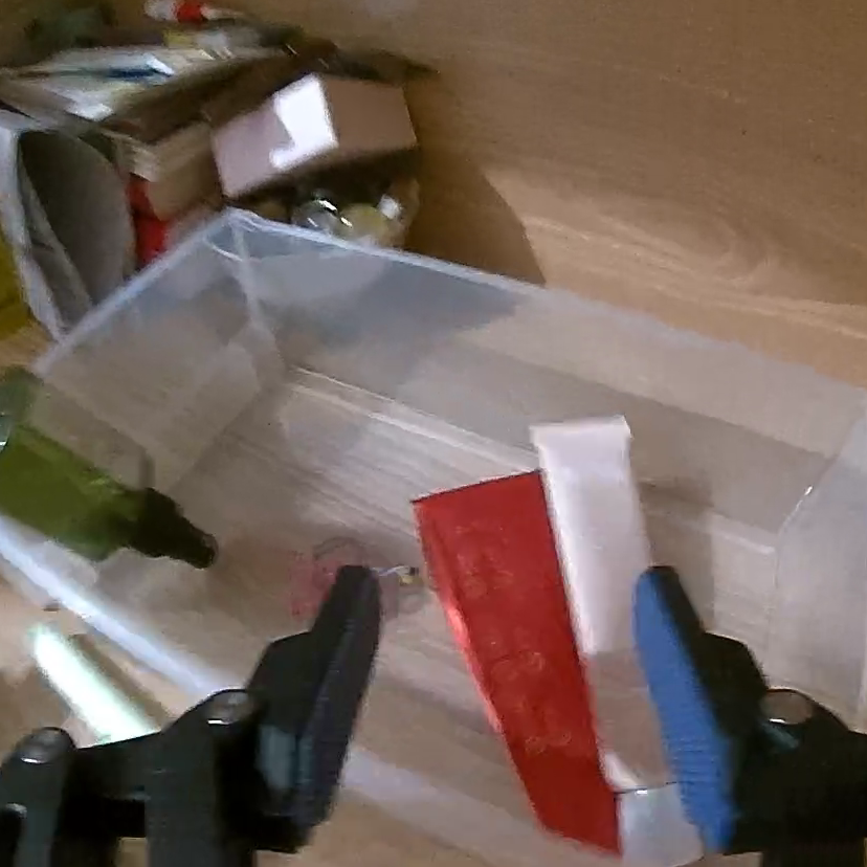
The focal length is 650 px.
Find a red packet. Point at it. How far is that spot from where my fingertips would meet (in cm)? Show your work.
Where the fingertips would meet: pixel (506, 604), depth ≈ 12.9 cm
Red packet: pixel (487, 535), depth ≈ 20.1 cm
Ahead = object depth - fingertip depth = 20.1 - 12.9 = 7.2 cm
Right of the fingertips ≈ -0.5 cm
Down from the fingertips ≈ -0.2 cm
Total distance = √(ahead² + right² + down²) = √(7.2² + (-0.5)² + (-0.2)²) = 7.2 cm
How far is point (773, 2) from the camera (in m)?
0.20
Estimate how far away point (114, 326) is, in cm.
19.6
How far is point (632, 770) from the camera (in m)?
0.15
